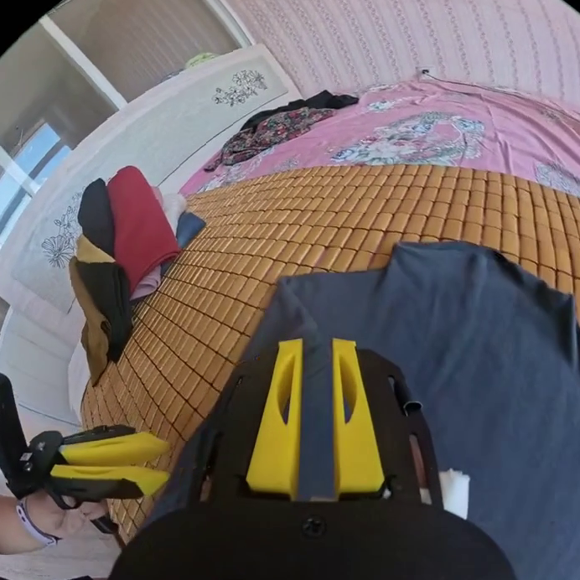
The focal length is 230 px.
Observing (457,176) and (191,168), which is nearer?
(457,176)

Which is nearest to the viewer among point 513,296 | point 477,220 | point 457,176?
point 513,296

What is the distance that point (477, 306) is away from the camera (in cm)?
16.3

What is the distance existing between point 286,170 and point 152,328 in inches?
17.30

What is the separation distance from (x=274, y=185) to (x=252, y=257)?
0.227m

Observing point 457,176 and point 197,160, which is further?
point 197,160

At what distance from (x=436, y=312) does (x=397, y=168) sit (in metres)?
0.287

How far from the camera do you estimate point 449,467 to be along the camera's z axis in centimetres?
10.6

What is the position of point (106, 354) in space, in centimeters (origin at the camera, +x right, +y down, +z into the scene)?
(-40.4, 11.5, 41.8)

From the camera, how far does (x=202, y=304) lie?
348mm

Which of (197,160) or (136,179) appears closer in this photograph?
(136,179)

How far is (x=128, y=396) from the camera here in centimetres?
32.5

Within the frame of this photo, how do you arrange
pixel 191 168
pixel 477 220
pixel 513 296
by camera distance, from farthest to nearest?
1. pixel 191 168
2. pixel 477 220
3. pixel 513 296

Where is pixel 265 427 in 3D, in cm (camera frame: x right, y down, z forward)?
(-0.9, 4.3, 6.6)

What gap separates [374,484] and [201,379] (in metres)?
0.260

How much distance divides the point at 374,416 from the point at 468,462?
0.123 meters

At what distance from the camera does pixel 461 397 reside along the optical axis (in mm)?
130

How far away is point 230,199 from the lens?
0.583m

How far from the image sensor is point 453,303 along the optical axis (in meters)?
0.175

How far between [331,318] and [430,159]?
1.134 ft

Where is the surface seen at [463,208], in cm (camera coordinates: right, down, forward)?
(20.7, -11.2, 23.6)

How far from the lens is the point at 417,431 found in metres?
0.059

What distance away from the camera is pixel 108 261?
39.3cm
